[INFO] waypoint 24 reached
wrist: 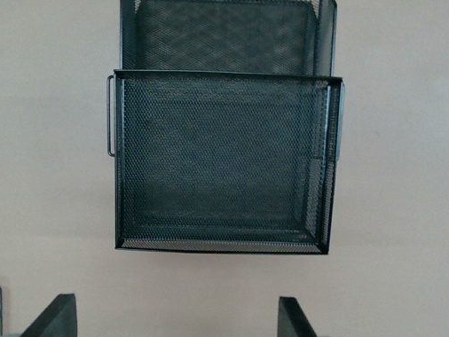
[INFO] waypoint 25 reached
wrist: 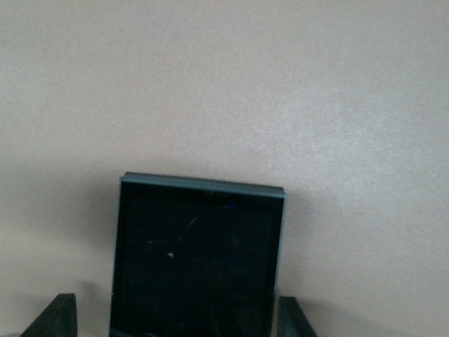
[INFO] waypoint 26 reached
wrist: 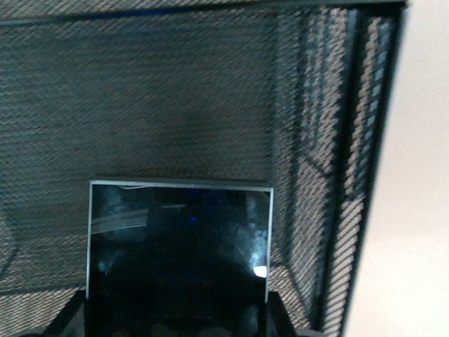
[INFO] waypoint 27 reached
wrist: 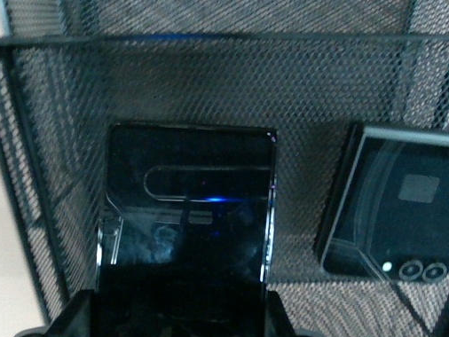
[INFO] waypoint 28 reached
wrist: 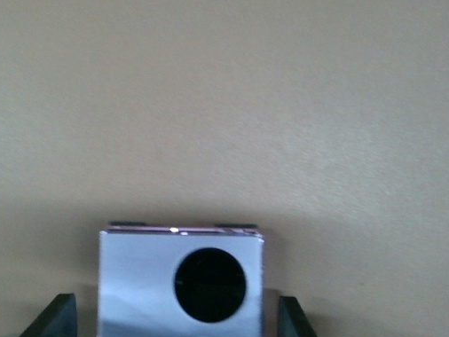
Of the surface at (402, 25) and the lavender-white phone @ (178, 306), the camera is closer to the lavender-white phone @ (178, 306).
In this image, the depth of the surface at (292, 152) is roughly 16.6 cm.
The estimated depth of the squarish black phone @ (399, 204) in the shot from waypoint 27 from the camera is 17.2 cm.
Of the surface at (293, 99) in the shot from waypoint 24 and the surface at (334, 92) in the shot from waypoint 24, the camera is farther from the surface at (293, 99) in the shot from waypoint 24.
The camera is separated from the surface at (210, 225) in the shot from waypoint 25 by 14.3 cm.
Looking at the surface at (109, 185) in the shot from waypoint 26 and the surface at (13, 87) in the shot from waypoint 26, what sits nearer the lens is the surface at (109, 185) in the shot from waypoint 26.
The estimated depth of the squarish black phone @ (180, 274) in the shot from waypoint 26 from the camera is 13.2 cm.
